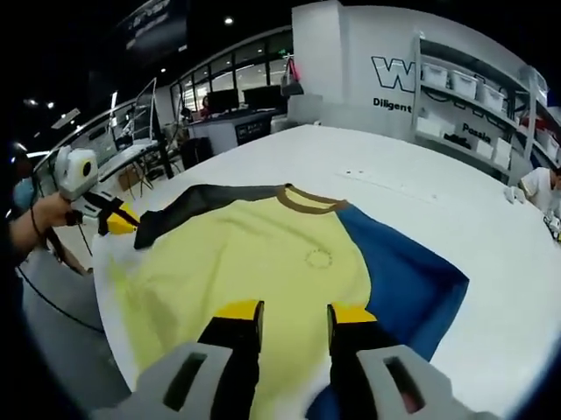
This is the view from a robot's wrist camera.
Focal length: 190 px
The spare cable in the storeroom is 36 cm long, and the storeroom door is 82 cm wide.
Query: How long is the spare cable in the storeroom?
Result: 36 cm
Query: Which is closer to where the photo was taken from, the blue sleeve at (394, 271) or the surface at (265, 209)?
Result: blue sleeve at (394, 271)
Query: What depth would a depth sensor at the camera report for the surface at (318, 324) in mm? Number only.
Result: 163
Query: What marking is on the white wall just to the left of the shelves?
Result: A large W with the word "Diligent" below it
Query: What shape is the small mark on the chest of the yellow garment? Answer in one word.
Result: Circle
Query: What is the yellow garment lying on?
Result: The yellow garment is lying on a white table.
